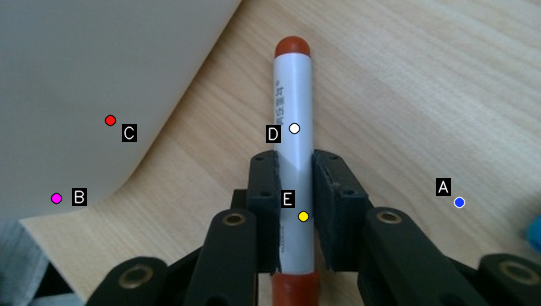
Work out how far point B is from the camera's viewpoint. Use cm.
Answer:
Around 9.2 cm.
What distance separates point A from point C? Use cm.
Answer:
Around 11.9 cm.
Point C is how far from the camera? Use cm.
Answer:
Around 7.3 cm.
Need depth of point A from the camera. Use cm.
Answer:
Around 10.1 cm.
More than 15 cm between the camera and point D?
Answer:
No.
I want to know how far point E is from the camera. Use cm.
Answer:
Around 8.5 cm.
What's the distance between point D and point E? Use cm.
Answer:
Around 2.8 cm.
